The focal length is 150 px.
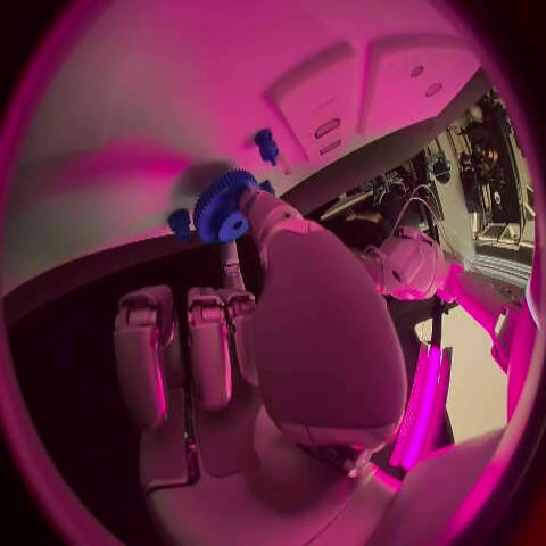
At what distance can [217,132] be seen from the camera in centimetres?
7.7

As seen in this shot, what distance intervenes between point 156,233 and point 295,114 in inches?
6.43

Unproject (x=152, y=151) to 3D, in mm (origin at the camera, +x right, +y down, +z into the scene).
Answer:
(-64, -54, 61)

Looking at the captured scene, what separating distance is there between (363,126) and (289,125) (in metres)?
0.093

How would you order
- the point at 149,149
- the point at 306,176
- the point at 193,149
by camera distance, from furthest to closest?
the point at 306,176, the point at 193,149, the point at 149,149

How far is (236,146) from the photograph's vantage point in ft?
0.316

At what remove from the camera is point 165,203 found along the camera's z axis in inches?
4.28

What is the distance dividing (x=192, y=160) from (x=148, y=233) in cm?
9.2

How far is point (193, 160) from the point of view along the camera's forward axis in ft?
0.288

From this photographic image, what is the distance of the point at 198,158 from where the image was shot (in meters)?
0.088

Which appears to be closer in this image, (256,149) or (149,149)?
(149,149)

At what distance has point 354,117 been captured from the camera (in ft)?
0.315

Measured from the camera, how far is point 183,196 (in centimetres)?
11.7

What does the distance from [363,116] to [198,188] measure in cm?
15.9

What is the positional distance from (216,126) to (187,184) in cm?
5.1

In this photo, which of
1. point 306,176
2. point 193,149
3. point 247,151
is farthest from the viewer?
point 306,176

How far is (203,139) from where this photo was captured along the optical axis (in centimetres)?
7.5

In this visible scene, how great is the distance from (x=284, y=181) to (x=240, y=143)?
11.5 cm

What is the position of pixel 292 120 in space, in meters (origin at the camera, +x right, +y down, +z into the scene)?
(0.016, -0.081, 0.082)

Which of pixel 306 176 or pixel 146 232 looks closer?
pixel 146 232

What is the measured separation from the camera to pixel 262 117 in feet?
0.265

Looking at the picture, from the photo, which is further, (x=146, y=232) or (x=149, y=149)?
(x=146, y=232)

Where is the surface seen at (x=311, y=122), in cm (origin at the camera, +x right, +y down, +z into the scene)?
(3.1, -8.8, 8.9)
